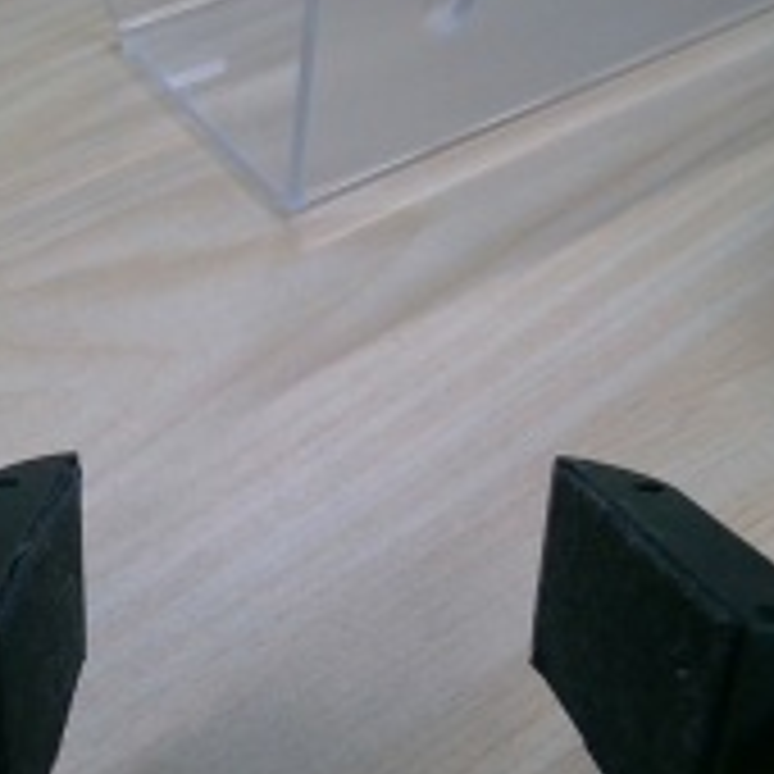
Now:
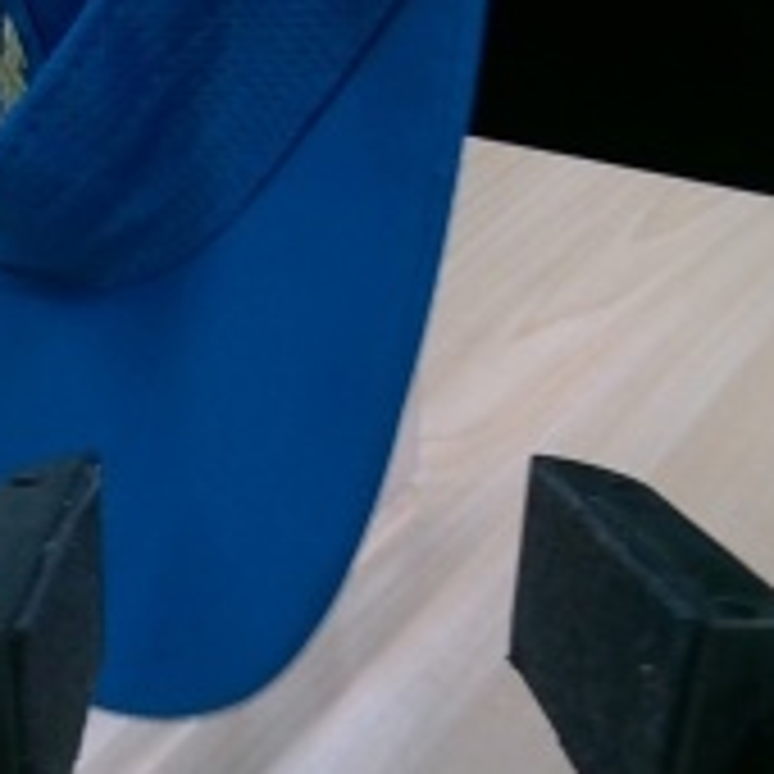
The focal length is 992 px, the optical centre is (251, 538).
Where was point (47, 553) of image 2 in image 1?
on the gripper
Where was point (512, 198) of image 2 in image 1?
out of view
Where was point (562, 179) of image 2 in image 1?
out of view
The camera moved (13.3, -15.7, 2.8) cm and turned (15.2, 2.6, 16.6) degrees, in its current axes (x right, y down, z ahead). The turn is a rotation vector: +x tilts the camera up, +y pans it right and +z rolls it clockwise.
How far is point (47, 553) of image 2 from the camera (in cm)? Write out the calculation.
In image 1: it moves with the camera, so can't triangulate
Depth ~ 8.8 cm
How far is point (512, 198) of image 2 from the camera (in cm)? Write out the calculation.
In image 1: out of view, so can't triangulate
Depth ~ 43.2 cm
